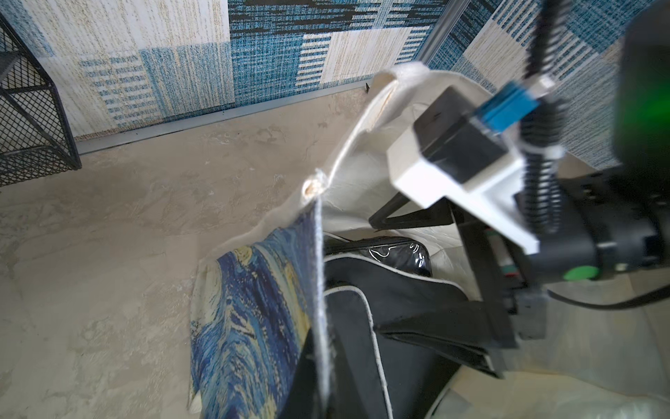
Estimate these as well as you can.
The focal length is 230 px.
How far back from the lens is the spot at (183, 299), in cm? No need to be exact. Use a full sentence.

The picture puts the spot at (183, 299) at a depth of 30 centimeters.

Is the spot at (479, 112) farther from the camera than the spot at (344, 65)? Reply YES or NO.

NO

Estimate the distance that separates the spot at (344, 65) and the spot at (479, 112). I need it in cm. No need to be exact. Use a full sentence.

A straight line from the spot at (344, 65) to the spot at (479, 112) would be 53 centimeters long.

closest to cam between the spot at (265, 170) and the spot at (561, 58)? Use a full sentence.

Comparing how far the spot at (265, 170) and the spot at (561, 58) are from the camera, the nearer is the spot at (265, 170).

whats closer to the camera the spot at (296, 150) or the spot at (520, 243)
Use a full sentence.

Comparing the spot at (296, 150) and the spot at (520, 243), the smaller distance from the camera belongs to the spot at (520, 243).

